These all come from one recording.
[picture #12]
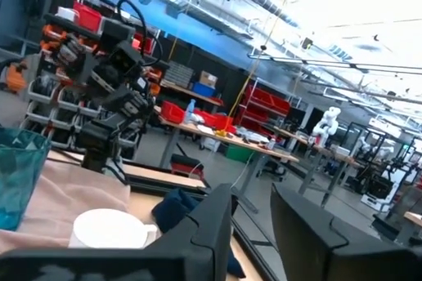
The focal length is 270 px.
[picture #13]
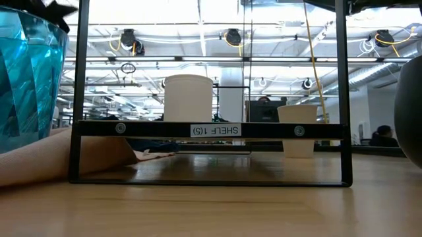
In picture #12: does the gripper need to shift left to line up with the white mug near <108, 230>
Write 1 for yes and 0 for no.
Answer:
1
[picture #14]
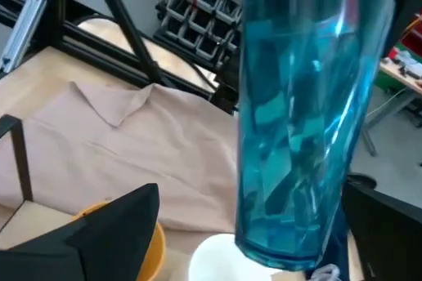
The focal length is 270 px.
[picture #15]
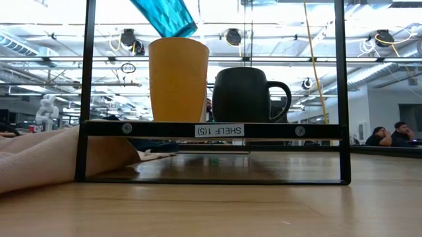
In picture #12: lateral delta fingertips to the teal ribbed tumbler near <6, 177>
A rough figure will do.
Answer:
Roughly 33 cm to the left.
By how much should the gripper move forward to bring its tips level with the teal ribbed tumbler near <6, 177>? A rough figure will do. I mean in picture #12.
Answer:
25 cm in the pointing direction.
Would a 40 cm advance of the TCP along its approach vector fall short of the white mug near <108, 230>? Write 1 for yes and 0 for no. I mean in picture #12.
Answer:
0
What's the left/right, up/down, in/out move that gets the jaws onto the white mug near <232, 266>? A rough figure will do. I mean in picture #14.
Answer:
Looks like 0 cm to the left, 14 cm down and 10 cm forward.
